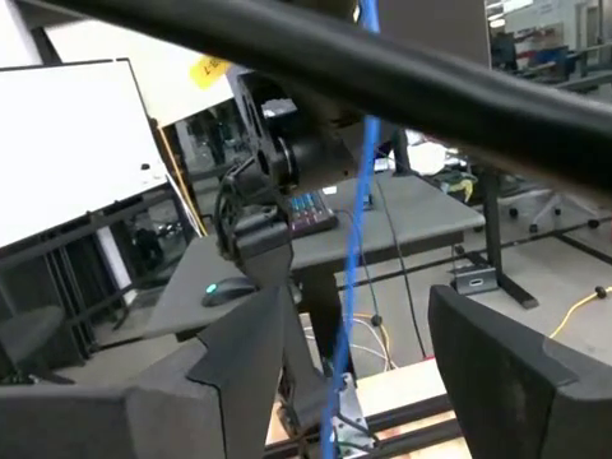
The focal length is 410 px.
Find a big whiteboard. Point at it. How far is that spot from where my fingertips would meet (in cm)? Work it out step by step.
Where the fingertips would meet: at (359, 300), depth ≈ 10.9 cm
Big whiteboard: at (41, 129), depth ≈ 232.4 cm
Ahead = object depth − fingertip depth = 232.4 − 10.9 = 221.5 cm
Right of the fingertips ≈ -160.8 cm
Down from the fingertips ≈ -59.9 cm
Straight-line distance = √(ahead² + right² + down²) = √(221.5² + (-160.8)² + (-59.9)²) = 280.2 cm
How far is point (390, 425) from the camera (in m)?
0.67
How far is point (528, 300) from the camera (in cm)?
222.7
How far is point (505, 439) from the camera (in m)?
0.07
